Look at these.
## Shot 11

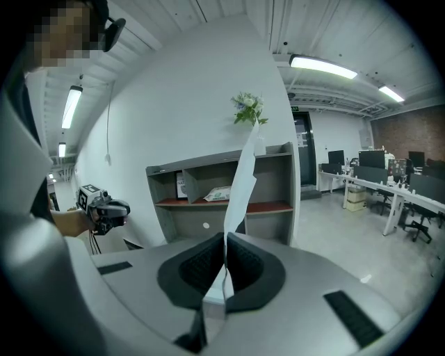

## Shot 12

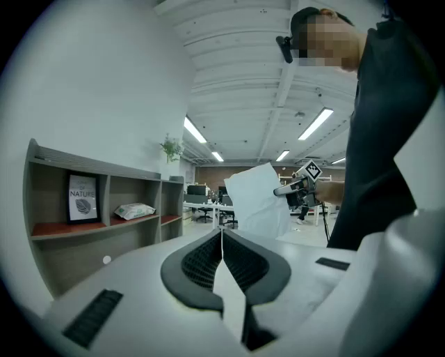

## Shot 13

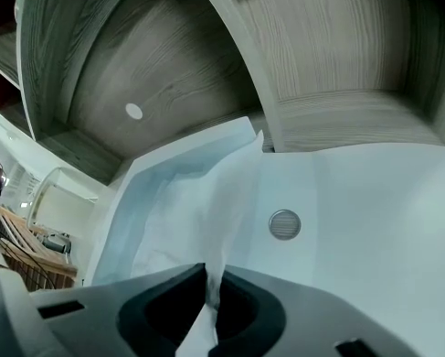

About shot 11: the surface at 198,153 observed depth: 25.9 in
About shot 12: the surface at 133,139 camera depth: 19.4 in
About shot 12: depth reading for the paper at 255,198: 14.1 in
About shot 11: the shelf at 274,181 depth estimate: 23.1 in
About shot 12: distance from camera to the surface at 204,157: 166.7 in
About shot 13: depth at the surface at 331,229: 4.0 in
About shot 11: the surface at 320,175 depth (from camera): 102.2 in
